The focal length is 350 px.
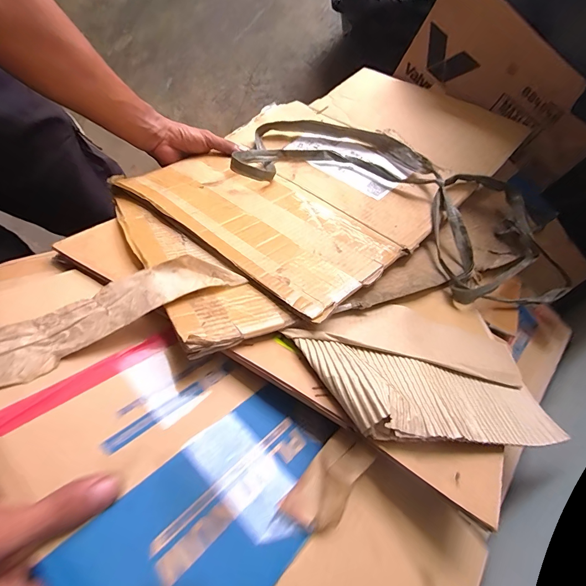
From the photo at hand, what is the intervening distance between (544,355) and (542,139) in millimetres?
401

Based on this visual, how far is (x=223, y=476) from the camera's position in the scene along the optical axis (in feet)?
0.88

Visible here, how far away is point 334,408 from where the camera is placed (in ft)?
0.98

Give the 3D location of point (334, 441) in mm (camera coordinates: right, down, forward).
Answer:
(35, 126, 299)

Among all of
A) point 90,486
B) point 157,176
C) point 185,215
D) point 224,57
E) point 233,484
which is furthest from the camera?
point 224,57

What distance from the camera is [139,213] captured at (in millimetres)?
456

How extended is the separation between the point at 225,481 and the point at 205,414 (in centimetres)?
5.7

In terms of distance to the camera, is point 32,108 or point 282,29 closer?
point 32,108

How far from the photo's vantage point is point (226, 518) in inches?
9.84

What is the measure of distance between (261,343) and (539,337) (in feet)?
1.40

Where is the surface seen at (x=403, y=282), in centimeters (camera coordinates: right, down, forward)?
(13.7, -1.3, 43.8)

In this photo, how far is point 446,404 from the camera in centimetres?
32.3

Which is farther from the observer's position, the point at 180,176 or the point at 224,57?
the point at 224,57

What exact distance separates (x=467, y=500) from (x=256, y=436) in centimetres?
17.3

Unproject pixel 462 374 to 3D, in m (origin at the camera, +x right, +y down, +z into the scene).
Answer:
(0.176, 0.085, 0.365)

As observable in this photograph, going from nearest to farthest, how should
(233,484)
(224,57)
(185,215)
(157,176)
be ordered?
(233,484) < (185,215) < (157,176) < (224,57)

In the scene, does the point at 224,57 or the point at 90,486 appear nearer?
the point at 90,486

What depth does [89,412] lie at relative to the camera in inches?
10.96

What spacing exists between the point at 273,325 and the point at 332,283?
8.5 centimetres

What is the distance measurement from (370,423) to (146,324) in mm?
230

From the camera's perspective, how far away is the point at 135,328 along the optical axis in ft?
1.14

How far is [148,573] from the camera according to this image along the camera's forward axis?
218 millimetres

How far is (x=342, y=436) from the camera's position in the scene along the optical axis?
0.30m
